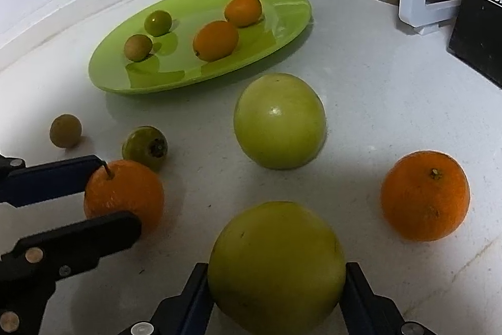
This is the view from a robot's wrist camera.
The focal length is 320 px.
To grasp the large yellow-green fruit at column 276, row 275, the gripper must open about 5 centimeters.
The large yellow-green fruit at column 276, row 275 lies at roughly 9 centimeters from the camera.
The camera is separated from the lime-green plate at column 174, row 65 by 25 centimeters.
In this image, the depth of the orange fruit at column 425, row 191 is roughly 12 centimeters.
